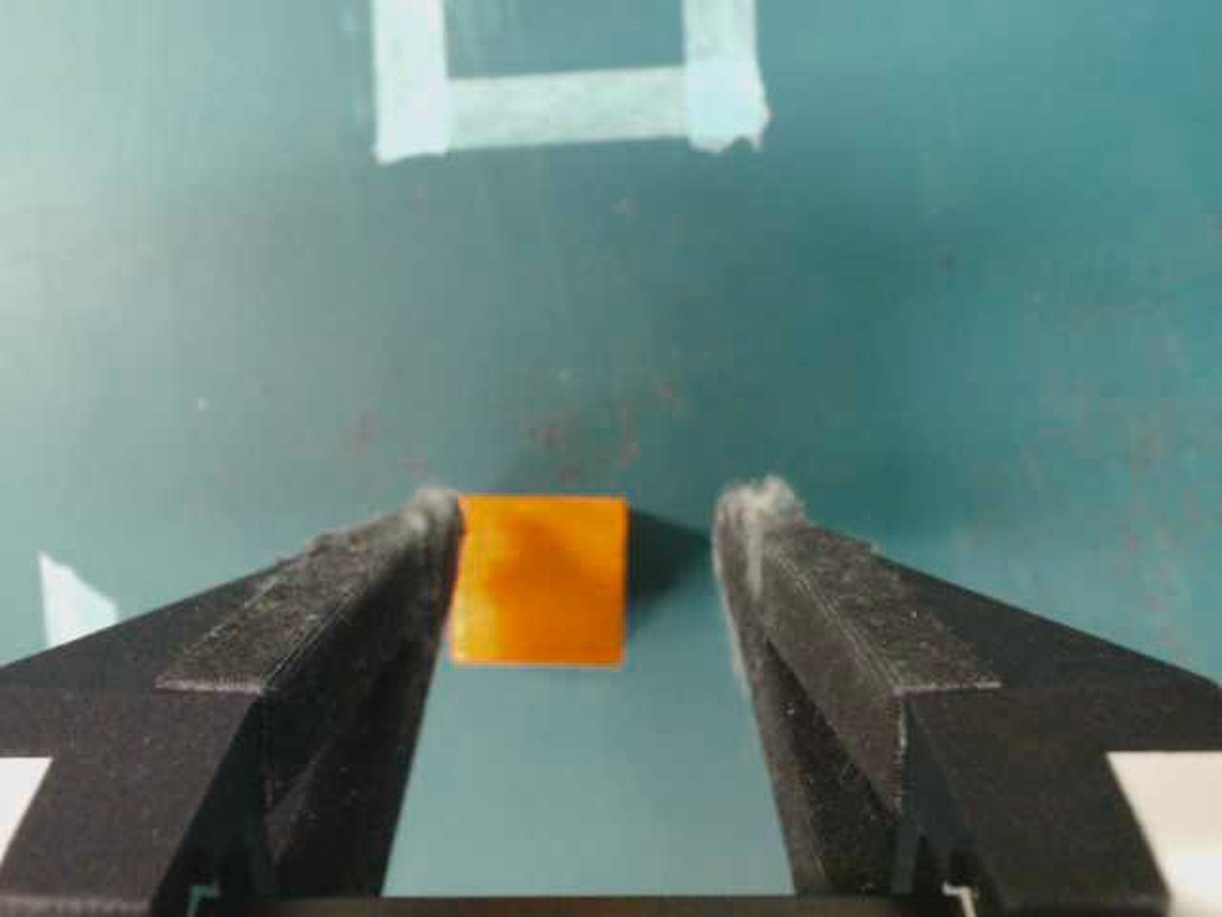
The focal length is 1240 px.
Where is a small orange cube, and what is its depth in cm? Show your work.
Location: (543, 577)
Opposite edges: (536, 665), (540, 497)
Size in the image = √((540 − 536)² + (665 − 497)²) = 168 px
Real size ≈ 2.4 cm
Distance = focal length × real size / size in the image = 1240 × 2.4 / 168 = 17.7 cm
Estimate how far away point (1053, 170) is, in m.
0.206
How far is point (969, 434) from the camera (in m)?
0.203
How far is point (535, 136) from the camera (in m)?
0.208
